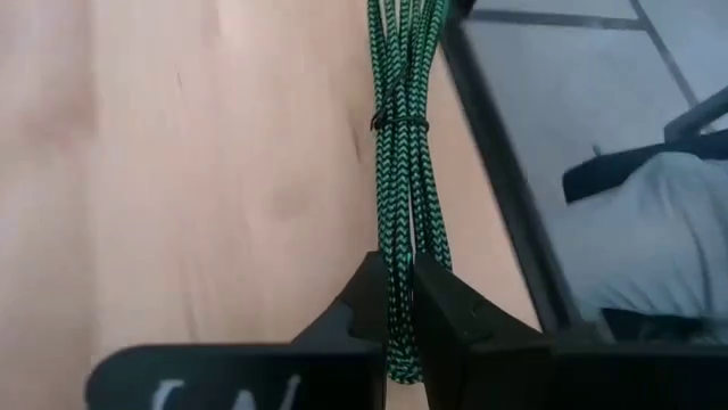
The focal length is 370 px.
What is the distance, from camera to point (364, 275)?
3.49 inches

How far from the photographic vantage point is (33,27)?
0.120m

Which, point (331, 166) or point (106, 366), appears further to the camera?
point (331, 166)

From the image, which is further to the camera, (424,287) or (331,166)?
(331,166)

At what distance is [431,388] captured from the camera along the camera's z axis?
0.259ft

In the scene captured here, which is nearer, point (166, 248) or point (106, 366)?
point (106, 366)

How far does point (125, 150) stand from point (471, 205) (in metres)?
0.121

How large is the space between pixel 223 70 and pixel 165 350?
122 mm

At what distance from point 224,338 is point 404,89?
94mm

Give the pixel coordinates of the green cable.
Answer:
(400,228)

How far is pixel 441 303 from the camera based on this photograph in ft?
0.241

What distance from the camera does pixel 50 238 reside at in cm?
10.2

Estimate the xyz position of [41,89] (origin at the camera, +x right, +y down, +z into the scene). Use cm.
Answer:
(-10.2, -3.7, 11.4)

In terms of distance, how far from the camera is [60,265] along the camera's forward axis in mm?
100

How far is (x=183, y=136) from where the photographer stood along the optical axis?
0.399ft

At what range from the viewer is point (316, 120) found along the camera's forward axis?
0.137 m

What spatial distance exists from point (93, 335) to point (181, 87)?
8.2 centimetres

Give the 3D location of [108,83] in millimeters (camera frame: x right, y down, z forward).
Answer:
(-85, -41, 121)
